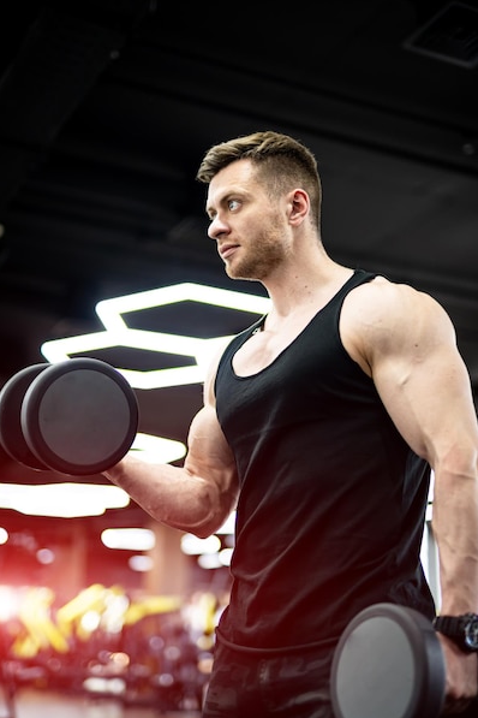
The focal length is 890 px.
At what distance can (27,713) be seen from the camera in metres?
10.9

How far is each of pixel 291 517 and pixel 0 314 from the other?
22.0 ft

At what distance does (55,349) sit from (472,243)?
125 inches

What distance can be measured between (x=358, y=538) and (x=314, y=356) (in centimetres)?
35

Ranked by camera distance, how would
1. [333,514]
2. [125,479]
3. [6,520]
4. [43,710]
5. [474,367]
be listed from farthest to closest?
[6,520]
[43,710]
[474,367]
[125,479]
[333,514]

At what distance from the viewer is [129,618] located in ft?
46.3

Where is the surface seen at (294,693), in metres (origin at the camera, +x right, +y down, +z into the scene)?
(0.10, 0.59, 1.57)

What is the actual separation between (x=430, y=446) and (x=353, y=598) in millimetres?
300

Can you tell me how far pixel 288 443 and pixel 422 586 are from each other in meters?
0.36

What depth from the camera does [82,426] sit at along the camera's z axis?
1802 millimetres

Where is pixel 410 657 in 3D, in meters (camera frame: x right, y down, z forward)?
(0.25, 0.44, 1.32)

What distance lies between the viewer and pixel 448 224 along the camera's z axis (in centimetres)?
624

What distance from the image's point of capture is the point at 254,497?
5.84ft

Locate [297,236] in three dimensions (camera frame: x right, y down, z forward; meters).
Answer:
(0.13, -0.27, 1.98)

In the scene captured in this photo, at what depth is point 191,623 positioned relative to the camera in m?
14.5

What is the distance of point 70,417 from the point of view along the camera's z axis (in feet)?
5.93

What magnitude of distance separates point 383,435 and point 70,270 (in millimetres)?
5745

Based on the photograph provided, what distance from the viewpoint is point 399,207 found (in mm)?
6024

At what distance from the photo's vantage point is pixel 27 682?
1525cm

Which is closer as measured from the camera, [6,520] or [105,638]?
[105,638]

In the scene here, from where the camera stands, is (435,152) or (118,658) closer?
(435,152)

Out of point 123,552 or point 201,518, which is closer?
point 201,518

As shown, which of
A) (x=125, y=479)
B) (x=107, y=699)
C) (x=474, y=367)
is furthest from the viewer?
(x=107, y=699)
